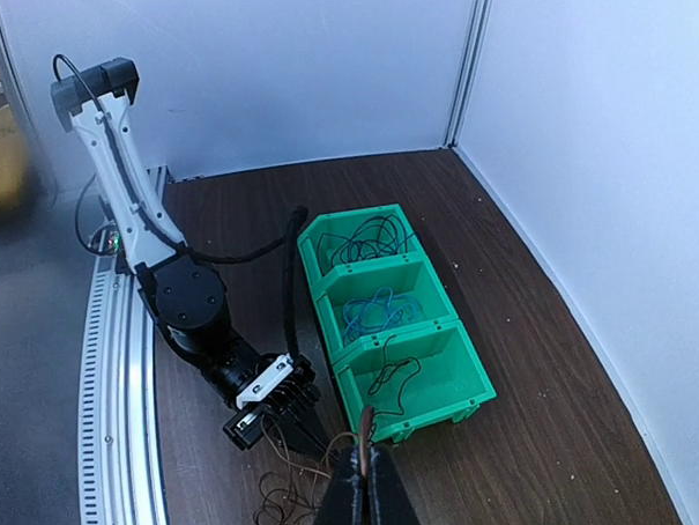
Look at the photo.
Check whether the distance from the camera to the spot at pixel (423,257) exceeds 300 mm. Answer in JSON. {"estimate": true}
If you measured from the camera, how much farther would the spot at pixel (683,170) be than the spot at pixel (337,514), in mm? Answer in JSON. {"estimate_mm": 331}
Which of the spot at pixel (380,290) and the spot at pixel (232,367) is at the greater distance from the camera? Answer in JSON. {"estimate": "spot at pixel (380,290)"}
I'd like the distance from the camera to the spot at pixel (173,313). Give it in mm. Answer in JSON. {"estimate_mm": 283}
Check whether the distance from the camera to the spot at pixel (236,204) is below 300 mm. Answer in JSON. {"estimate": false}
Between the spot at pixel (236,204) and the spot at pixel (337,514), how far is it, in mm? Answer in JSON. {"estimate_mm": 749}
